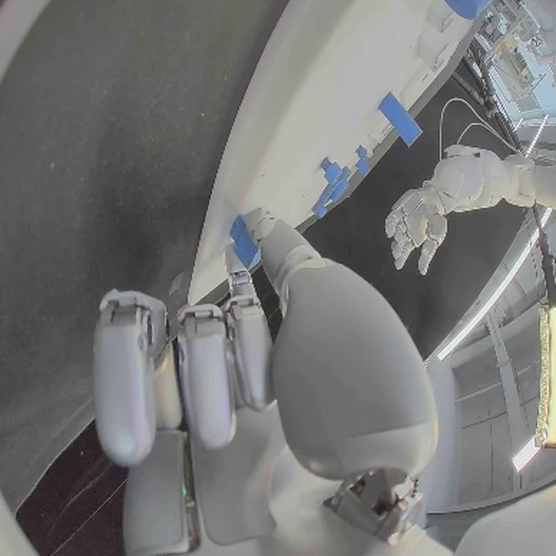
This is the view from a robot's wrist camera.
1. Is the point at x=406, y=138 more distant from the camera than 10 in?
No
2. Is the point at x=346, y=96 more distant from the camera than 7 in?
No
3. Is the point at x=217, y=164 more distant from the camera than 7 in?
No
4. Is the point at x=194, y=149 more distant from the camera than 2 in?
Yes
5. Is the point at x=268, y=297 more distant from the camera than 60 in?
No
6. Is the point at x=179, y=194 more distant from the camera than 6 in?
No
